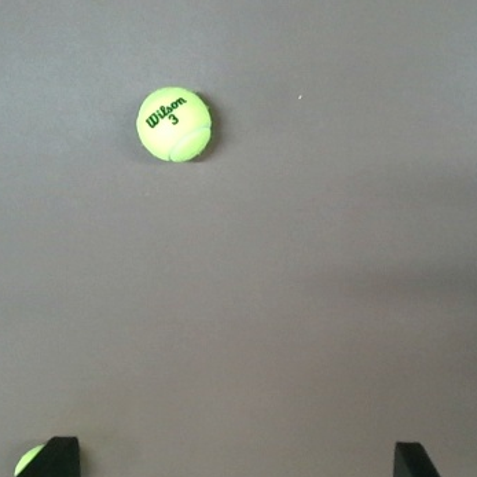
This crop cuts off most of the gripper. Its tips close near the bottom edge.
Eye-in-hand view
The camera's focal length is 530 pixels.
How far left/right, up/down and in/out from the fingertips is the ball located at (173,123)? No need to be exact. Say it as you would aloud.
Left by eight centimetres, up by seventeen centimetres, forward by thirty-three centimetres.
